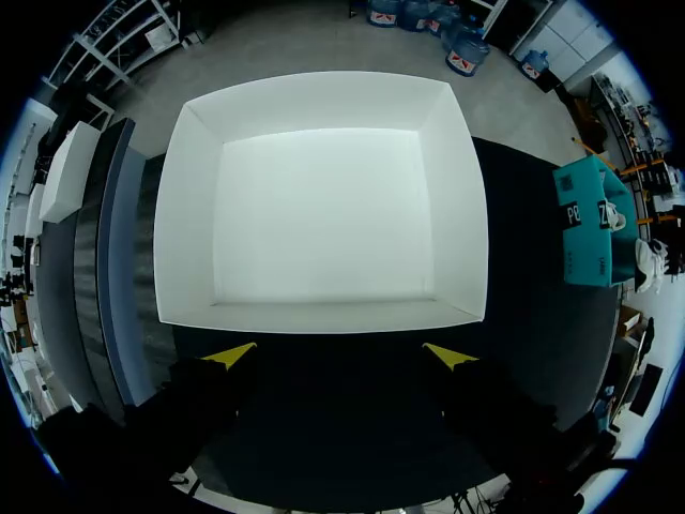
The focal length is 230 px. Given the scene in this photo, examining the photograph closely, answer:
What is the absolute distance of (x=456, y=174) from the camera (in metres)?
0.249

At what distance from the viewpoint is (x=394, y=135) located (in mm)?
345

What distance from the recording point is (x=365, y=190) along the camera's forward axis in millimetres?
345

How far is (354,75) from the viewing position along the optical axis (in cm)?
21.6

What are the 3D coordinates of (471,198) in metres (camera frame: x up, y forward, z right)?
(0.075, 0.225, 0.152)

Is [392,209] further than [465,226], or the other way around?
[392,209]

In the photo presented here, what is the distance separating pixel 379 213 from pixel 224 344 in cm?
34.7

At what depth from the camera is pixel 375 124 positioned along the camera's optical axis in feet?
1.097

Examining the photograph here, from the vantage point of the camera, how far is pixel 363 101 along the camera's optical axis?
0.271 m

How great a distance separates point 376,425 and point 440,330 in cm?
22.0

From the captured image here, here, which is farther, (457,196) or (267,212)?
(267,212)

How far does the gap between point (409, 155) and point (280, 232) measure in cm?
25.2

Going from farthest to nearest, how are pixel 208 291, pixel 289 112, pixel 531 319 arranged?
pixel 531 319 > pixel 208 291 > pixel 289 112

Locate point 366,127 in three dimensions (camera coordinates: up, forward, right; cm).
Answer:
(23.6, 34.5, 4.5)

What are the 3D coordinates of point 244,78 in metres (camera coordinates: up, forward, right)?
(0.329, 0.276, -0.172)

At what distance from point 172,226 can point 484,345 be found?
54.6 centimetres

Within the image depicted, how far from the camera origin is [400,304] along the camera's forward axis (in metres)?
0.322

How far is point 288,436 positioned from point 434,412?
0.938ft

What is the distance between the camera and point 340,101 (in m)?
0.272

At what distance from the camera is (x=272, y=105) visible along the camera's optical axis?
0.267 meters

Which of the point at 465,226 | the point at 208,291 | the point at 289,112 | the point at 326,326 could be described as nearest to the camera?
the point at 326,326

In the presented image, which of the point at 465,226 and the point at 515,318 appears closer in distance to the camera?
the point at 465,226

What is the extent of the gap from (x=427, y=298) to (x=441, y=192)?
168 millimetres
